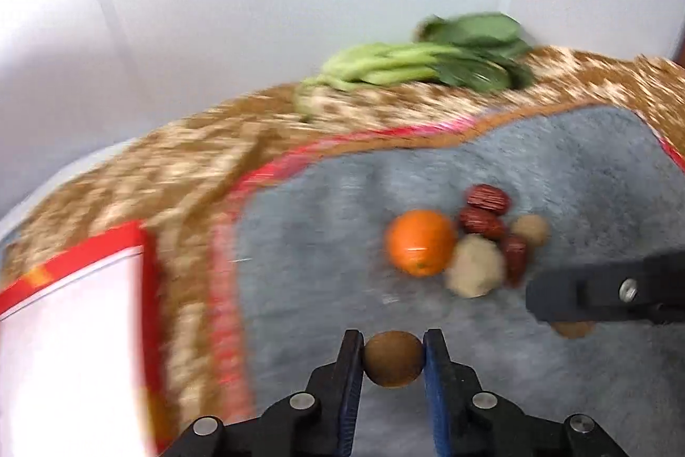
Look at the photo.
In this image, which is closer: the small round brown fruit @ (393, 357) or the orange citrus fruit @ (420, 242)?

small round brown fruit

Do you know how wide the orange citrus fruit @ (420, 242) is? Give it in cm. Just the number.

3.8

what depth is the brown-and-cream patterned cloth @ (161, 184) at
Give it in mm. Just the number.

207

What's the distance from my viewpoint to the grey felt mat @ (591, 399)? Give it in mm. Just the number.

130

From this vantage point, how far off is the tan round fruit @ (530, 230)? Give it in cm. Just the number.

17.5

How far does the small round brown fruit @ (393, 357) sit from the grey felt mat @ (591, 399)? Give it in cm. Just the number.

10.8

